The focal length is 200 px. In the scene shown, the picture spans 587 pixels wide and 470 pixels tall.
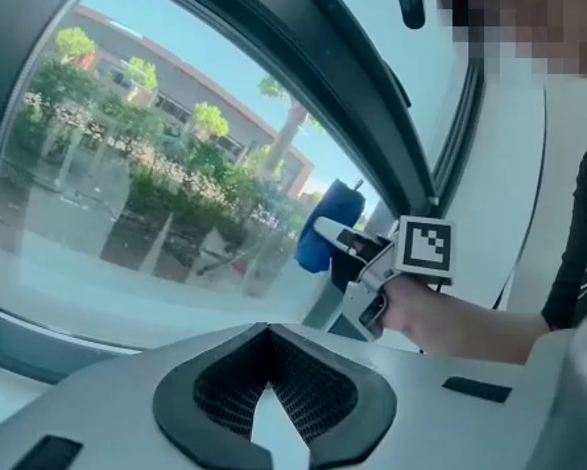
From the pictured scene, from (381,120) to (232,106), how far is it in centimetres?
25.2

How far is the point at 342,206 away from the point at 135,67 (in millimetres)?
352

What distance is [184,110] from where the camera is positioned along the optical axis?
22.7 cm

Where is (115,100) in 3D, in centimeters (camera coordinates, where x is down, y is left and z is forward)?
(-17.7, 22.6, 16.6)

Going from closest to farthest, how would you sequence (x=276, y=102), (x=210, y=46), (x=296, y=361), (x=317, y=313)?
(x=296, y=361)
(x=210, y=46)
(x=276, y=102)
(x=317, y=313)

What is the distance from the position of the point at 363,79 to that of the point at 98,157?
1.328 feet

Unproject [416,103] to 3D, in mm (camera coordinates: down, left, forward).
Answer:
(-337, -333, 436)

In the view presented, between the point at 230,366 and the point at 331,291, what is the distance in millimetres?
650

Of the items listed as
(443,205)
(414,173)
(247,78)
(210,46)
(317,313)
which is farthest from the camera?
(317,313)

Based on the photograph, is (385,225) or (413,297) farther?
(385,225)

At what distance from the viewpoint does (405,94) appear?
1.153 feet

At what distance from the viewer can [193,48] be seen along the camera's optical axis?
0.186 meters

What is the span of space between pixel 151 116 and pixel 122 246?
0.705ft

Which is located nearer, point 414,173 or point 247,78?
point 247,78

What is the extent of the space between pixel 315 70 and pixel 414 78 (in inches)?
14.78

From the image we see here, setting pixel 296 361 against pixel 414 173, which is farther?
pixel 414 173

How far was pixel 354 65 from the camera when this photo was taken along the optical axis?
0.237 metres

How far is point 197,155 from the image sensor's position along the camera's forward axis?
27.3 cm

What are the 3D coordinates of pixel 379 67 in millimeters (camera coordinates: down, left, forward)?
(-246, -137, 239)

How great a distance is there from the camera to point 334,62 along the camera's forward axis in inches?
8.74

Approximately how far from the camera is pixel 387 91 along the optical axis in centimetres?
27.6

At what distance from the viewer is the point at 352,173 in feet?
1.571

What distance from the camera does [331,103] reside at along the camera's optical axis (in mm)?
284
